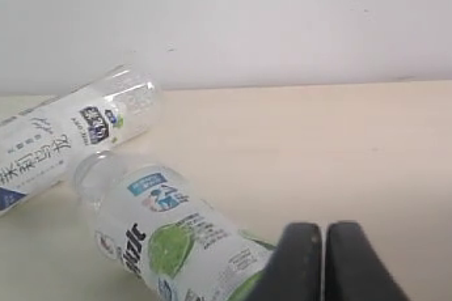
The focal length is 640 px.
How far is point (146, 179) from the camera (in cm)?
38.8
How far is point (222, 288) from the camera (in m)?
0.302
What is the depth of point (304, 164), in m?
0.540
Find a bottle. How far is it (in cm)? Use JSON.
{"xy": [26, 153], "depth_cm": 46.7}
